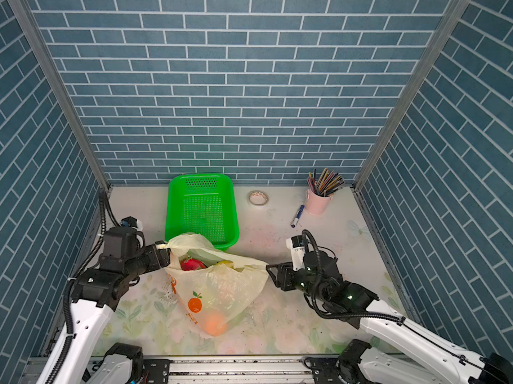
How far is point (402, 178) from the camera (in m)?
0.98
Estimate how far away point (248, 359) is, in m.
0.79
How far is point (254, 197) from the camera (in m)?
1.19
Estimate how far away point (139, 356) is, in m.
0.67
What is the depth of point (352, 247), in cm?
103.6
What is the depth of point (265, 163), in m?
1.18
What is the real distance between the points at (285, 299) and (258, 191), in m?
0.49
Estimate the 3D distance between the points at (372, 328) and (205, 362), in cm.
48.3
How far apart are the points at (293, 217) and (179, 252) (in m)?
0.56
